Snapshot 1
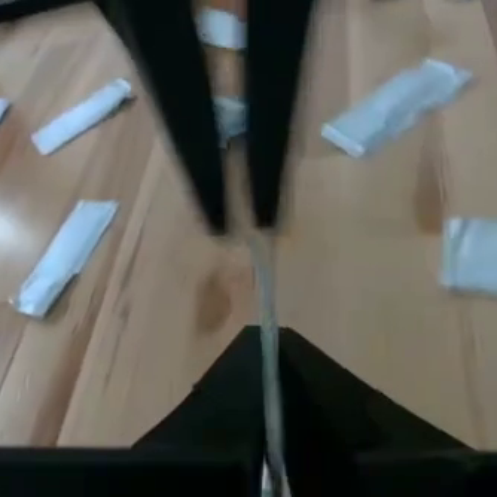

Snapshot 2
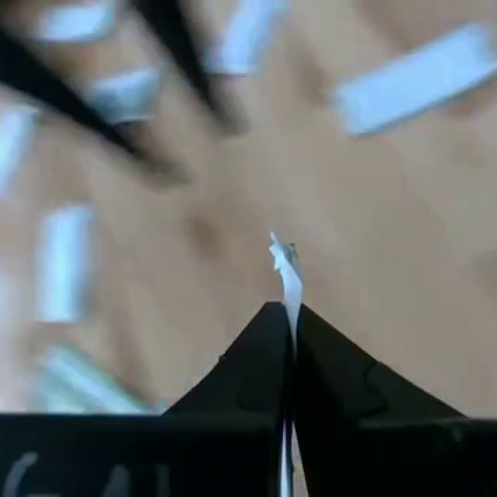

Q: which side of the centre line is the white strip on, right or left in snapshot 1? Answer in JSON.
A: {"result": "left"}
